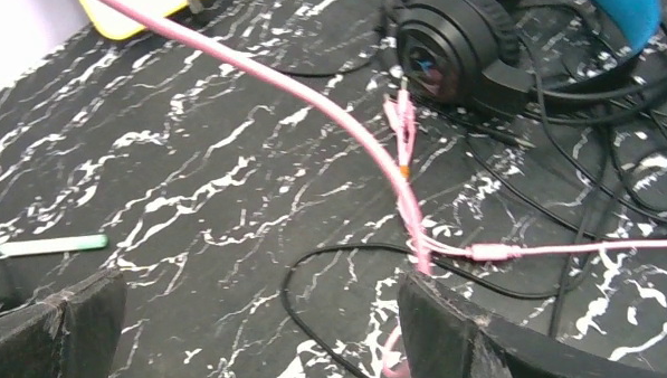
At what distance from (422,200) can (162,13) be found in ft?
1.335

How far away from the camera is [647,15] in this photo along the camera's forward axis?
411 millimetres

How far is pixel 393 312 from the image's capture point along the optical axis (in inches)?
14.16

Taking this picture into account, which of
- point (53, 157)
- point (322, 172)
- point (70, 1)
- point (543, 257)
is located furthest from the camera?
point (70, 1)

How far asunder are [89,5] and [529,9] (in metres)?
0.485

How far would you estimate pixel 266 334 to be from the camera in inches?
14.46

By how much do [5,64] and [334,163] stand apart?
517mm

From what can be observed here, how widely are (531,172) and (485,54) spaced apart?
10.0cm

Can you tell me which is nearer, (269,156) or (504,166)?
(504,166)

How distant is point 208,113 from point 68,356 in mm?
437

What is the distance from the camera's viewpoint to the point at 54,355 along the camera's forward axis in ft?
0.309

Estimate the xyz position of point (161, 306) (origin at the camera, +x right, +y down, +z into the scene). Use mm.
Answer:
(-148, 101, 398)

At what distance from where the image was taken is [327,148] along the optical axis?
1.499 ft

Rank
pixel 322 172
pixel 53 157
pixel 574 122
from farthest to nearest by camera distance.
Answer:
1. pixel 53 157
2. pixel 322 172
3. pixel 574 122

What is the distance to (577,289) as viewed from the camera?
346mm

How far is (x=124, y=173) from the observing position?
492mm

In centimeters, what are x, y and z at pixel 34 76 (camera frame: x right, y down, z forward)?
(-40.7, -15.3, 62.8)

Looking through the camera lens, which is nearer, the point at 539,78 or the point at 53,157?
the point at 539,78

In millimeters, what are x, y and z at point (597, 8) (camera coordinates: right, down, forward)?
(242, -166, 484)

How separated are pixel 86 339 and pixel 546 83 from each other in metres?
0.437

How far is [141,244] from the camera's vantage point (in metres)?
0.438

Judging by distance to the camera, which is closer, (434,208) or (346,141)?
(434,208)

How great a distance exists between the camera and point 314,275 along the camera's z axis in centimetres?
38.8
